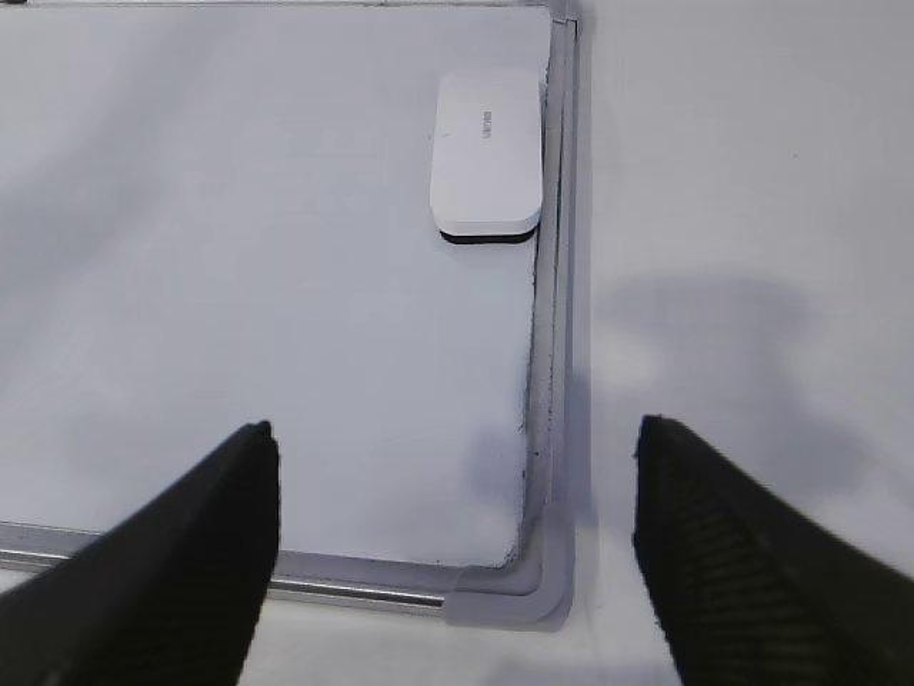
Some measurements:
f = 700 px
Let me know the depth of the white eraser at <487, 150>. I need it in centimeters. The depth of the white eraser at <487, 150> is 40.6 centimeters.
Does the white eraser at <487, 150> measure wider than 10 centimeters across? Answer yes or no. No
